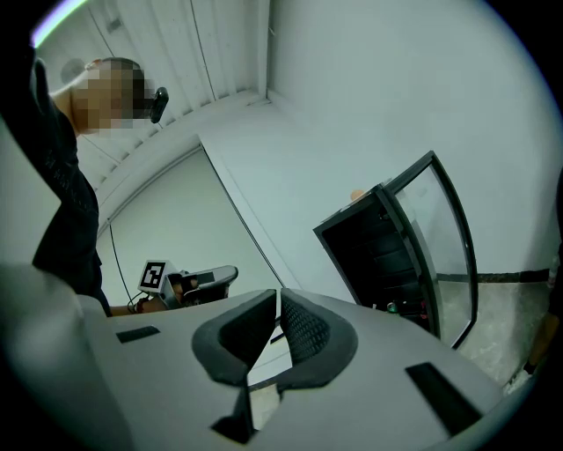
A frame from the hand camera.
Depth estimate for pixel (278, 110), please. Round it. approx. 134 cm
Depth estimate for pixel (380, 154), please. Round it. approx. 78 cm
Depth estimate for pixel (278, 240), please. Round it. approx. 103 cm
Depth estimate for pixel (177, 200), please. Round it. approx. 120 cm
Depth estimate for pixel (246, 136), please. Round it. approx. 121 cm
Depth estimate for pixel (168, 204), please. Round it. approx. 118 cm
